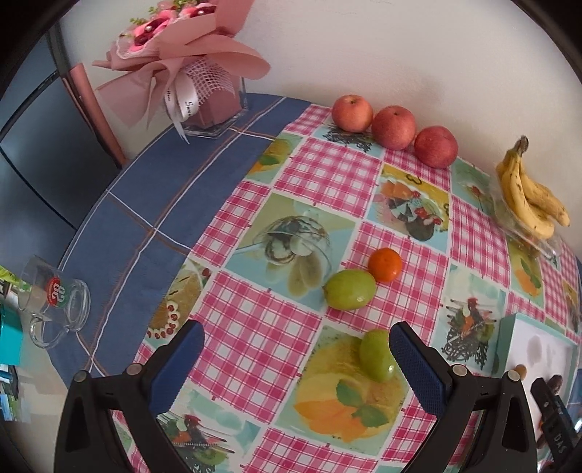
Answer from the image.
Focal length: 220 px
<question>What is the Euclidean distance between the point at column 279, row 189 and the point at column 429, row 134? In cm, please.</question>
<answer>Around 25.0 centimeters</answer>
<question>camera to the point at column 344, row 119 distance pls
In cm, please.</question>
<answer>Around 30.9 centimeters</answer>
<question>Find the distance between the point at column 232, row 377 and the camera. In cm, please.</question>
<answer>Around 18.9 centimeters</answer>
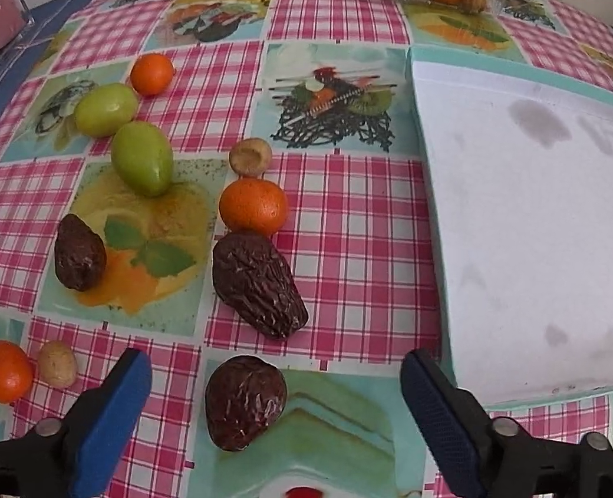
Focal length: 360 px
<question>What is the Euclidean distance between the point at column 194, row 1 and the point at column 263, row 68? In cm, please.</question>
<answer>Around 16.3 centimeters</answer>
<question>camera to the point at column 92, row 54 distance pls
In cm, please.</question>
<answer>Around 28.7 centimeters</answer>
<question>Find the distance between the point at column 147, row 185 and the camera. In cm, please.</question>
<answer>Around 19.5 centimeters</answer>
